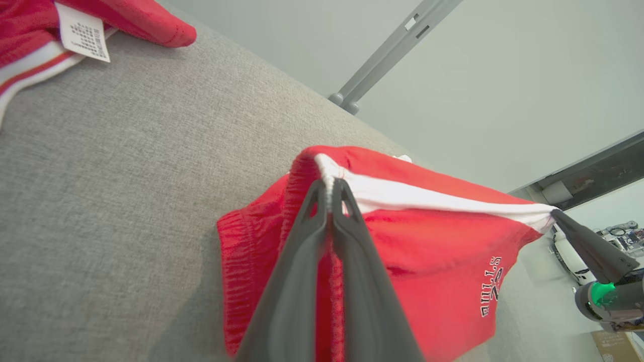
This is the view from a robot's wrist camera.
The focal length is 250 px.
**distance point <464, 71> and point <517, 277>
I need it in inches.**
20.6 in

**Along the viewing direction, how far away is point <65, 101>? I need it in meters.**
0.133 m

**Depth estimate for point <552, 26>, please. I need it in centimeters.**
57.5 cm

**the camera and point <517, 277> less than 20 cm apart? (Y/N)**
N

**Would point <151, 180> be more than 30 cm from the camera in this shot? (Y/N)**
N

